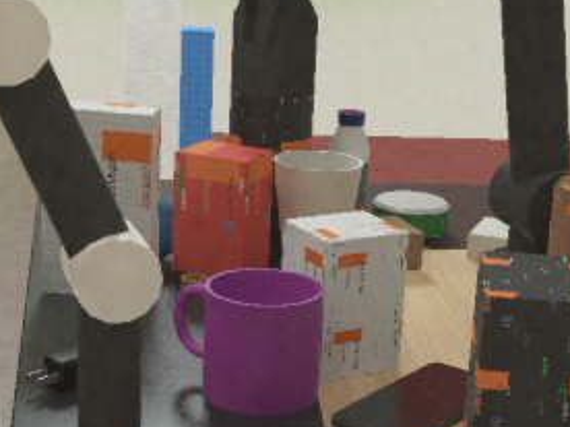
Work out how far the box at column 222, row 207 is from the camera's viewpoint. 1.37 metres.
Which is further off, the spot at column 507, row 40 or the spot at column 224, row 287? The spot at column 507, row 40.
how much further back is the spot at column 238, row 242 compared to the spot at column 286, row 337 0.31 metres.
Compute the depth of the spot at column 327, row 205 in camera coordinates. 1.41 metres.
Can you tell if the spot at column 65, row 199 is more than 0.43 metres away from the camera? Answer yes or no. Yes.
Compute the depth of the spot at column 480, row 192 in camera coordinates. 1.76 metres.
